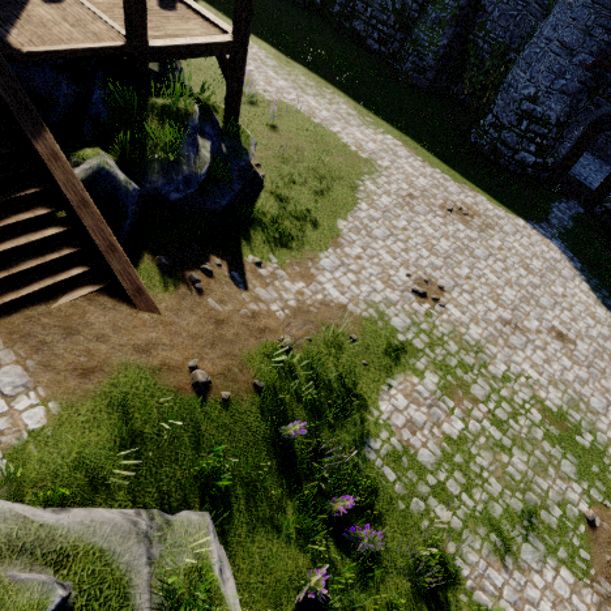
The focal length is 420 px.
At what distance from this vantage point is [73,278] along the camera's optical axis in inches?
301

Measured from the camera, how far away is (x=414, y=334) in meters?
11.7

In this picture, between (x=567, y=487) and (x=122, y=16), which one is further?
(x=122, y=16)

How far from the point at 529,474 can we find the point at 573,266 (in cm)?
1044

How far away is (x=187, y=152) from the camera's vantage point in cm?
960

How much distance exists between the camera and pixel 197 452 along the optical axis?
274 inches

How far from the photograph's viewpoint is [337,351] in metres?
10.6

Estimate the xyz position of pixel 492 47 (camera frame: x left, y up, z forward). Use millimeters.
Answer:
(-10063, 13679, 23516)

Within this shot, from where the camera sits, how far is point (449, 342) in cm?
1184

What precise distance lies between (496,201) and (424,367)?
10942 mm

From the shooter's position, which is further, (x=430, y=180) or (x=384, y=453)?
(x=430, y=180)

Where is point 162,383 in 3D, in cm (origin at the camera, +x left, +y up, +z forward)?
(246, -136, 714)

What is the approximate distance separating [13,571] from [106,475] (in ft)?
5.16

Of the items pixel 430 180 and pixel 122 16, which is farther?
pixel 430 180

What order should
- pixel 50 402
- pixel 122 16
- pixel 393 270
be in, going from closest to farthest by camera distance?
pixel 50 402, pixel 122 16, pixel 393 270

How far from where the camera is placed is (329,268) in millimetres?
12589

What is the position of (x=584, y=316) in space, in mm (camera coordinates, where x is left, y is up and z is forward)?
(-9668, -434, 14384)

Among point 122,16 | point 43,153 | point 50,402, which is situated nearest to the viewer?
point 50,402

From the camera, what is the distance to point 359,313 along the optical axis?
1165cm

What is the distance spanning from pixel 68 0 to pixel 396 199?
11.0 meters

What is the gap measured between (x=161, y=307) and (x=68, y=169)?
9.53 ft

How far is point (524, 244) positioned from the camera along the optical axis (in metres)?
16.5

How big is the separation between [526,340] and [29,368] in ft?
41.9
